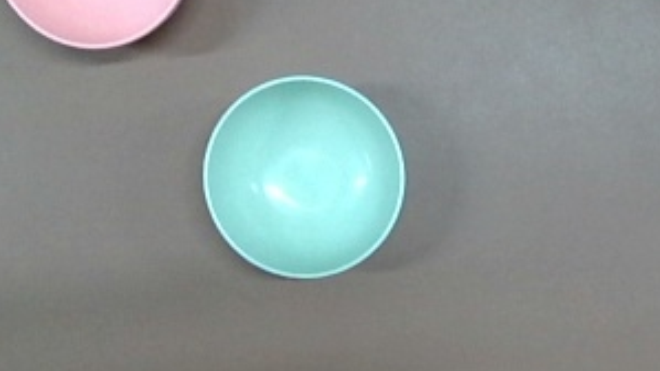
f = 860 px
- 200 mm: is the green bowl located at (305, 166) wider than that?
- no
